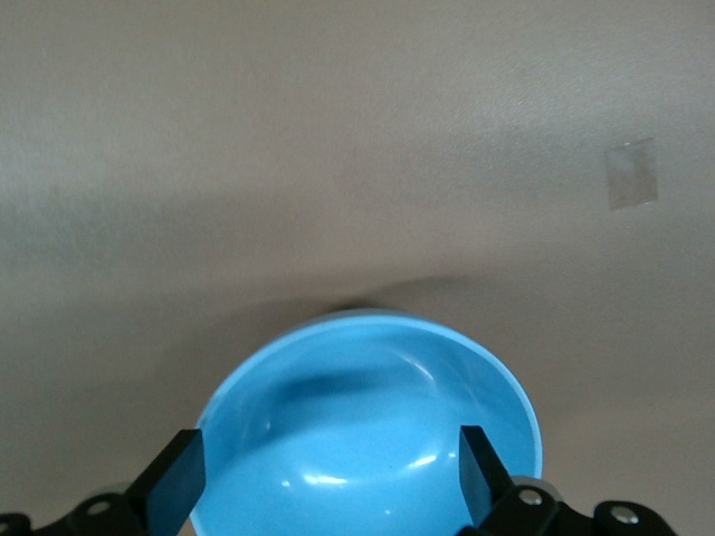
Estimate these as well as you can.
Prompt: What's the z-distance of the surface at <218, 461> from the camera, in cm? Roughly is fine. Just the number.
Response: 17

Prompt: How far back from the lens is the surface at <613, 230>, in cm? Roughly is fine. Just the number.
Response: 21

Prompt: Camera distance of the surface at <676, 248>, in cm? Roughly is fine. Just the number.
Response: 21

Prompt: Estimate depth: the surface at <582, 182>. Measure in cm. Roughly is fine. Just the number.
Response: 20

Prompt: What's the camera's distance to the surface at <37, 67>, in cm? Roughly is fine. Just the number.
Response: 17

